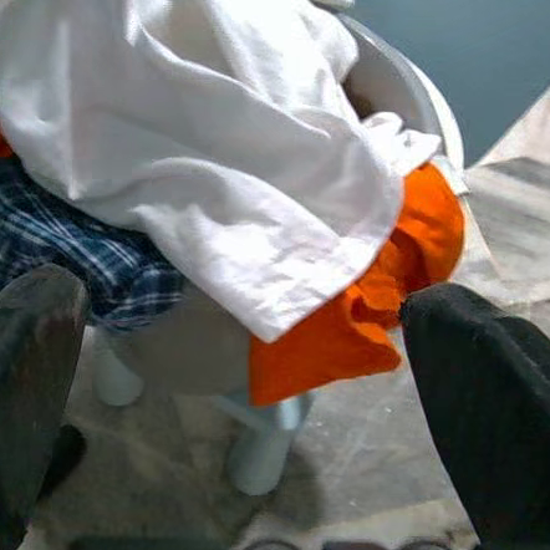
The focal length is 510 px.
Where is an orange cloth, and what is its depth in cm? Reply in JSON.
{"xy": [340, 342], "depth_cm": 29.2}
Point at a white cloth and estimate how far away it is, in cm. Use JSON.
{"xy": [195, 123], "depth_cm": 26.5}
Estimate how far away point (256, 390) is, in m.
0.324
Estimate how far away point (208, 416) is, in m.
0.825
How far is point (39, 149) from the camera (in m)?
0.277
